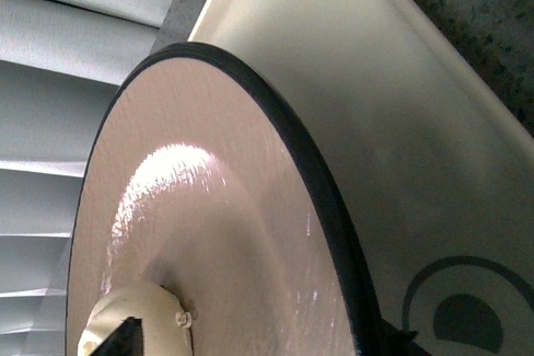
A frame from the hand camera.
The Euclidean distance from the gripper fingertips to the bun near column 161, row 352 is 6.3 cm.
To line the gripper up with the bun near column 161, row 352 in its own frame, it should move 2.5 cm to the left and 4.4 cm down.
